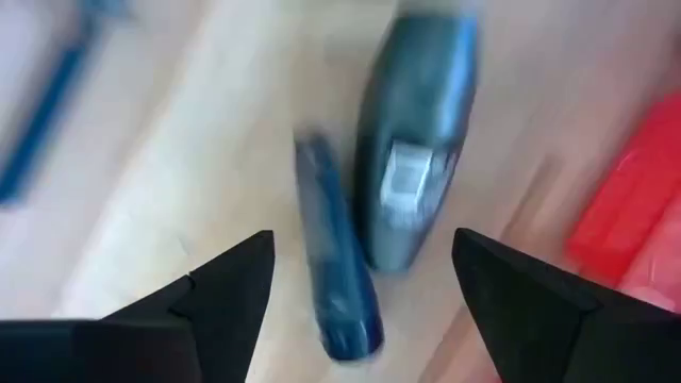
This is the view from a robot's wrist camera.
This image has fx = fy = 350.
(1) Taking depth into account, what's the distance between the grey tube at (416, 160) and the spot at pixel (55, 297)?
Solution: 7 in
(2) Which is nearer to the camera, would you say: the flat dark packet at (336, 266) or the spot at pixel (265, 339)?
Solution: the flat dark packet at (336, 266)
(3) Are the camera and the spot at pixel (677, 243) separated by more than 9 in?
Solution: no
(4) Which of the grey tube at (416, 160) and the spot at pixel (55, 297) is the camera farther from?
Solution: the spot at pixel (55, 297)
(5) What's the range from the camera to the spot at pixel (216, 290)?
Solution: 3 in
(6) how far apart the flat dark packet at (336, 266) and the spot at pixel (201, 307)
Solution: 3 in
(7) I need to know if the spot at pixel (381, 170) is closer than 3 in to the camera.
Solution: no
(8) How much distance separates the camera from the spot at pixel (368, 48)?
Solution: 6 in
